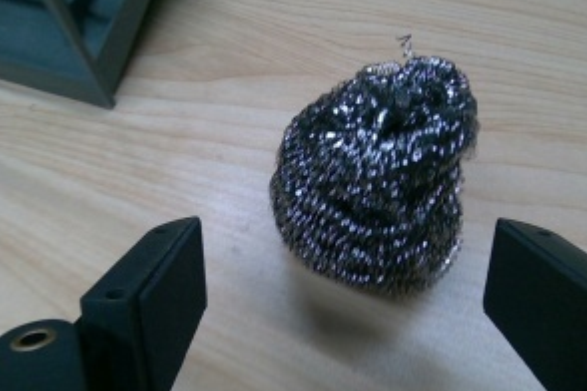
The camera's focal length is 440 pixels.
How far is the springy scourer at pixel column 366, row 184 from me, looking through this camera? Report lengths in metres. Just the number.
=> 0.101
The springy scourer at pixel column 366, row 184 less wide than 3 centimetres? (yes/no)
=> no
